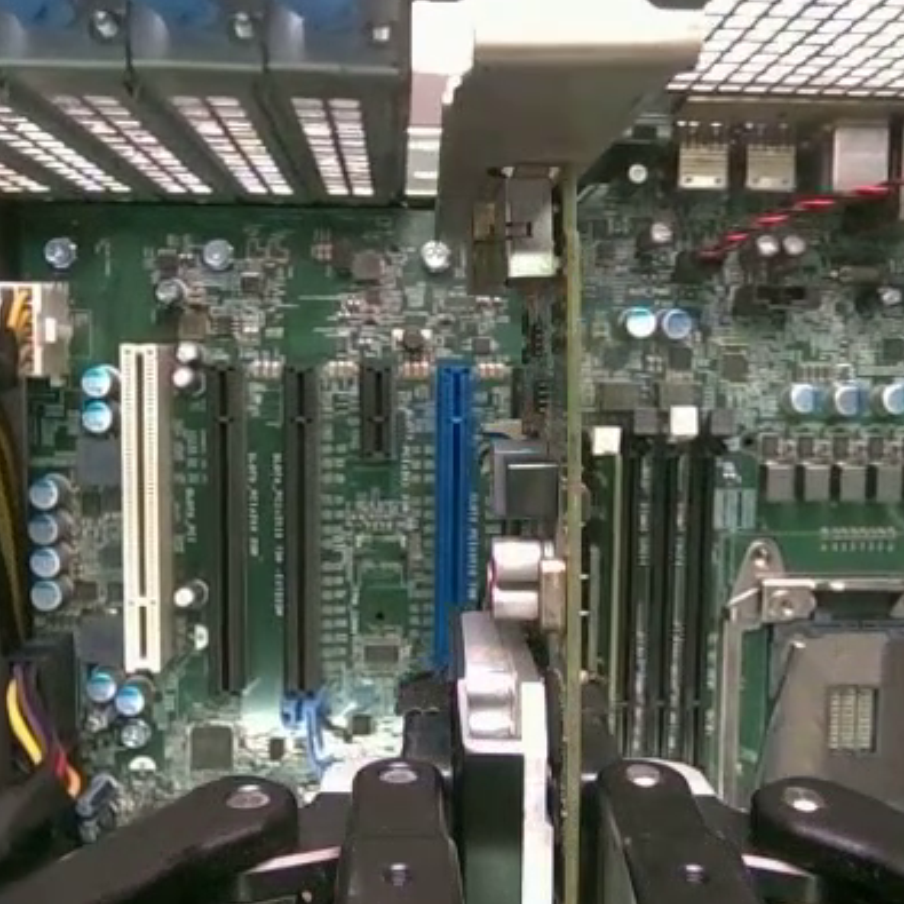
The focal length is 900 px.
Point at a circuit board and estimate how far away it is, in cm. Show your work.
Pixel: (319, 332)
Edge pixels: (32, 515), (471, 491)
Size in the image = √((471 − 32)² + (515 − 491)²) = 440 px
True size ≈ 11.8 cm
Depth = focal length × true size / size in the image = 900 × 11.8 / 440 = 24.1 cm
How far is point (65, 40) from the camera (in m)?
0.133
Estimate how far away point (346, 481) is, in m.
0.248
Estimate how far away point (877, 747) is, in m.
0.258
